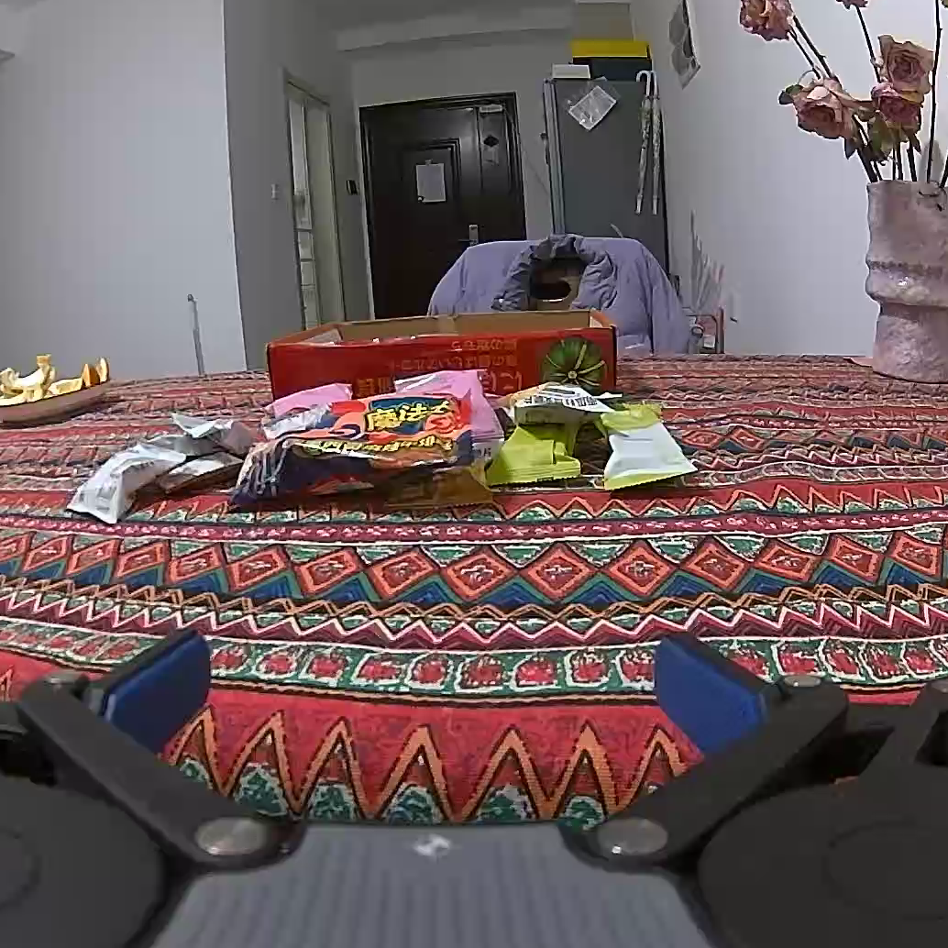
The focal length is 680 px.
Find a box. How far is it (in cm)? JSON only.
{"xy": [522, 349], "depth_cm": 59.7}
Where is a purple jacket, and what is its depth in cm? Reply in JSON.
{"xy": [623, 283], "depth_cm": 140.6}
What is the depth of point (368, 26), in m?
4.13
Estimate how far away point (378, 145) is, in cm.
474.0
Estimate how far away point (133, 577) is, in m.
0.32
